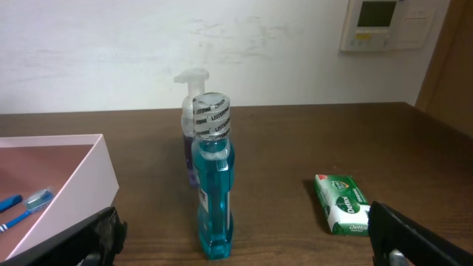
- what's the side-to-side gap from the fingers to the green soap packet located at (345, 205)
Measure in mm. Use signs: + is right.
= +134
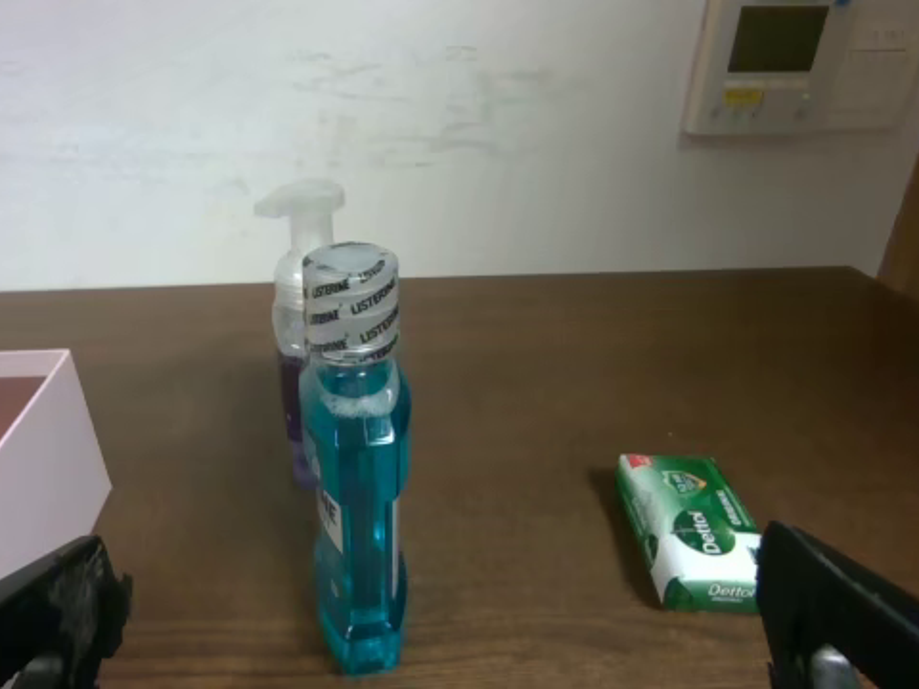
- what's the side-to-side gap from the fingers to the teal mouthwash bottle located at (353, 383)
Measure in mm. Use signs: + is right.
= -19
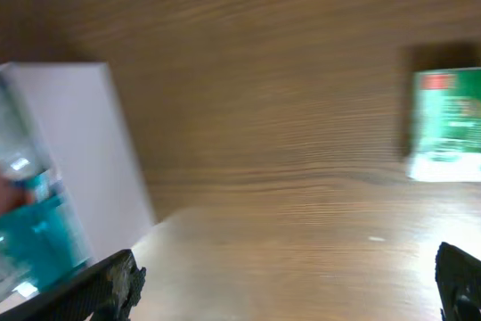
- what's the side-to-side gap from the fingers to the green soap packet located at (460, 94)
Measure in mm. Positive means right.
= +134
